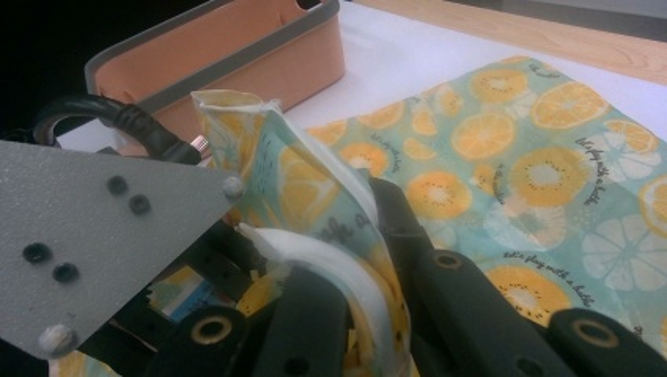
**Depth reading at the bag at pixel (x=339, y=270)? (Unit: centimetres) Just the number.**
7.1

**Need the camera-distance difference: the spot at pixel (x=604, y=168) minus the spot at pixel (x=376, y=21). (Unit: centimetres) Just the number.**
-27.2

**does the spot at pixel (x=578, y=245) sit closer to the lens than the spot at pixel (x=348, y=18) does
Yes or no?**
yes

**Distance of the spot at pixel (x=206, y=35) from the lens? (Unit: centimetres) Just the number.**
46.7

